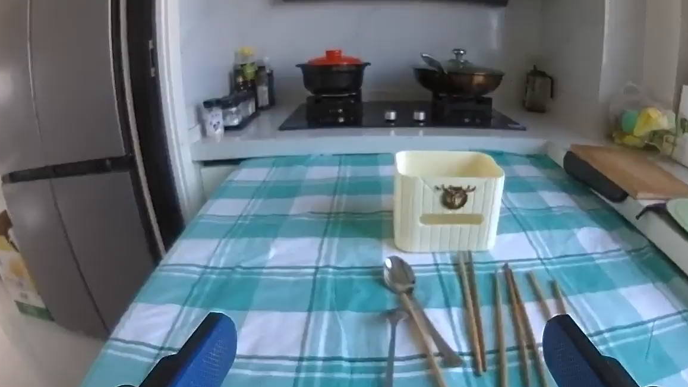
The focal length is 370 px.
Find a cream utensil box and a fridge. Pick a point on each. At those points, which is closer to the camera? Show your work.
Cream utensil box: at (448, 195), depth ≈ 52.2 cm
Fridge: at (81, 112), depth ≈ 78.7 cm
Compare the depths: 52.2 < 78.7
Closer: cream utensil box
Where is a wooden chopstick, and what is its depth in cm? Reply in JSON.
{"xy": [497, 302], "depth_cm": 45.3}
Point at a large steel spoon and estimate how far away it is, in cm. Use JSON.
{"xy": [398, 273], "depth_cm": 49.1}
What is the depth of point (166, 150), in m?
0.85
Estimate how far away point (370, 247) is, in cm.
57.8
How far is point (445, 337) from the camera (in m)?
0.40
